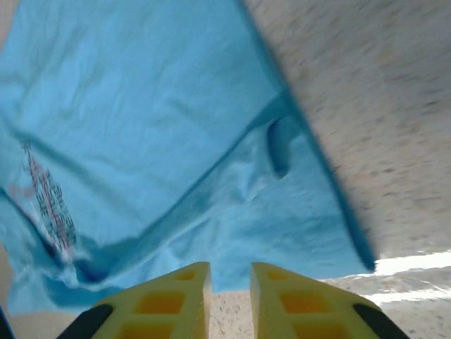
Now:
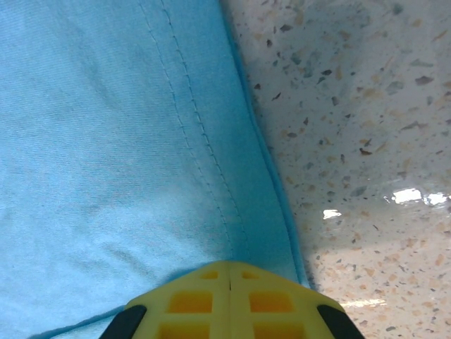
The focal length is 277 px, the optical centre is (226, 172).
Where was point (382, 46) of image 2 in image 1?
[363, 154]
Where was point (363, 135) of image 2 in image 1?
[362, 198]
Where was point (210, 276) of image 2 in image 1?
on the gripper
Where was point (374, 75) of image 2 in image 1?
[361, 168]
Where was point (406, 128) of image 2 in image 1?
[385, 195]
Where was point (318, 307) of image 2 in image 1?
on the gripper
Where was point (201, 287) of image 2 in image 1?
on the gripper
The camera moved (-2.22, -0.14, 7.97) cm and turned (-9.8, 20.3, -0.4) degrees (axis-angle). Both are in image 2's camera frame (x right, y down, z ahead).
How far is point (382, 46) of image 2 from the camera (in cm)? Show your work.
Match in image 1: (363, 154)
Lens distortion: small
With the camera's turn undone = (363, 154) rotated by (9.8, -20.3, 0.4) degrees = (257, 110)
Disparity in x = 257 − 382 = -125 px
Pixels from centre = 257 − 226 = 31 px
Depth = (focal length × move right − pixels from centre × move ahead) / disparity = (277 × (-2.22) − 31 × 7.97) / (-125) = (-614.94 − 247.07) / (-125) = -862.01 / (-125) = 6.9 cm
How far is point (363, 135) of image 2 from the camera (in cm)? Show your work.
Match in image 1: (362, 198)
Lens distortion: small
With the camera's turn undone = (362, 198) rotated by (9.8, -20.3, 0.4) degrees = (254, 150)
Disparity in x = 254 − 363 = -109 px
Pixels from centre = 254 − 226 = 28 px
Depth = (focal length × move right − pixels from centre × move ahead) / disparity = (277 × (-2.22) − 28 × 7.97) / (-109) = (-614.94 − 223.16) / (-109) = -838.1 / (-109) = 7.7 cm
